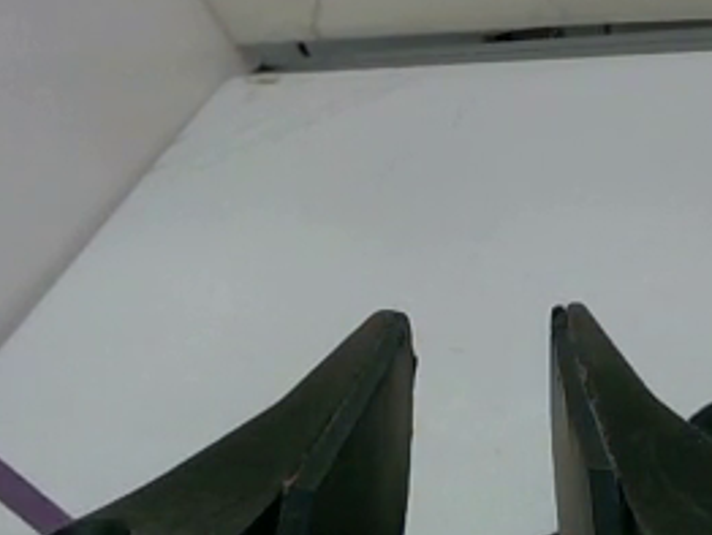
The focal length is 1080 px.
Operator: is the camera less than 500 mm away from the spot at pixel <33, 441>
a. No
b. Yes
Robot: a.
Operator: the depth at the spot at pixel <476, 278>?
a. 659 mm
b. 1188 mm
Robot: a.
Operator: Does the gap between the lens and the spot at pixel <232, 444> exceed 47 mm?
a. Yes
b. No
Robot: a.
Operator: Distance to the spot at pixel <417, 202> exceeds distance to the spot at pixel <642, 281> by how much?
a. 151 mm
b. 76 mm
Robot: a.
Operator: Can you tell how far the spot at pixel <278, 82> is from the camera?
a. 598 mm
b. 2484 mm
c. 1545 mm
d. 961 mm
Robot: d.
Operator: 500 mm — is the spot at pixel <536, 88> closer than that to the camera?
a. No
b. Yes
Robot: a.
